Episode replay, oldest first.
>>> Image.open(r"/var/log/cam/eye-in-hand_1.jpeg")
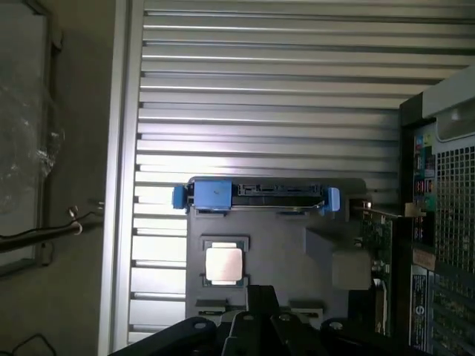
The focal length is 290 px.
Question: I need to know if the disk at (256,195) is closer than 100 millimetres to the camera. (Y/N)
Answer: N

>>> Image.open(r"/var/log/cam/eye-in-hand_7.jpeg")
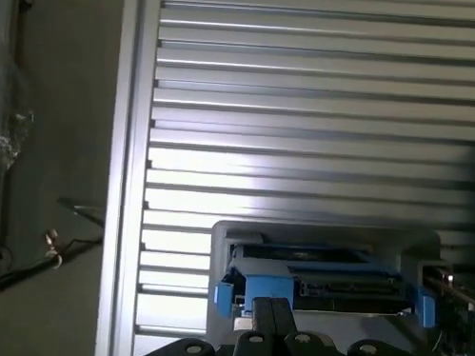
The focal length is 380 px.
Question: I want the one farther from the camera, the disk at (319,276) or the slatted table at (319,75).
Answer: slatted table

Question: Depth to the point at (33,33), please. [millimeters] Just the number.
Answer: 1211

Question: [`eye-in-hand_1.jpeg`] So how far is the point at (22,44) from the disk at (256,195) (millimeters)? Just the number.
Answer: 1368

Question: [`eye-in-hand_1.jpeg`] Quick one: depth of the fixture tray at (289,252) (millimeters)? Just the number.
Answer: 344

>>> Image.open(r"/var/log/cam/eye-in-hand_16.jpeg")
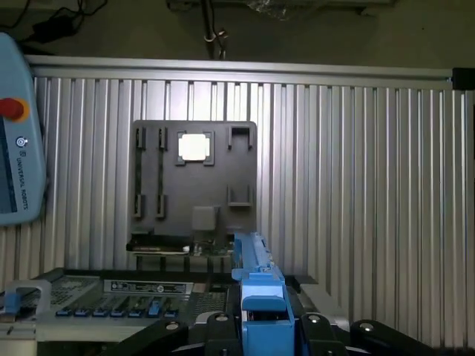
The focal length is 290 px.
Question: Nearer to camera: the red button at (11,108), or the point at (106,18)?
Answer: red button at (11,108)

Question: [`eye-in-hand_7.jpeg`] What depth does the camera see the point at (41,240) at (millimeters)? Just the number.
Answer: 1192

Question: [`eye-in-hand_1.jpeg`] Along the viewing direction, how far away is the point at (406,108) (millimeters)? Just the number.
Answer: 331

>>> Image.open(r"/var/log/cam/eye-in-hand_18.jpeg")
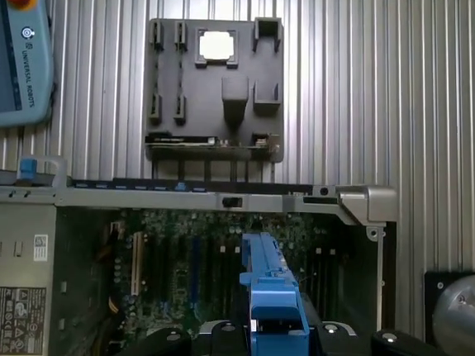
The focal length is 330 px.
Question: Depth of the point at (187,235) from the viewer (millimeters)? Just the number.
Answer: 473

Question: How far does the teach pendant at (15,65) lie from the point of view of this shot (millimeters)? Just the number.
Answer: 459

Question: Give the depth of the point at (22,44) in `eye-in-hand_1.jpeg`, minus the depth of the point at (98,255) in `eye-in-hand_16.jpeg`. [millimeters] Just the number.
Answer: 654

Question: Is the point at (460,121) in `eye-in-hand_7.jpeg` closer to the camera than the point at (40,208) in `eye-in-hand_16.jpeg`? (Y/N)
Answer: Y

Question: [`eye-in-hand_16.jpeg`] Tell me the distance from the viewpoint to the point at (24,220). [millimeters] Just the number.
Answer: 449

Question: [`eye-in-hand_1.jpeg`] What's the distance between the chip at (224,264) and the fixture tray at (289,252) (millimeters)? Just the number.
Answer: 77

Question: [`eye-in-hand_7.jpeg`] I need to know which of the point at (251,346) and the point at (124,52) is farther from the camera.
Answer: point at (124,52)

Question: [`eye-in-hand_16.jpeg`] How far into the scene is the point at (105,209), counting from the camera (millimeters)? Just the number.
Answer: 478

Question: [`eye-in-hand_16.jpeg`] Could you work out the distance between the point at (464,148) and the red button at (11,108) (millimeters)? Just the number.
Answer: 737

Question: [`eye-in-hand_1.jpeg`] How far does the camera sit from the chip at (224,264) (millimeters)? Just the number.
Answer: 333

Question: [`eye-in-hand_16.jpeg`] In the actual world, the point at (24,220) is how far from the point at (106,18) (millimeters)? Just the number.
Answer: 1201

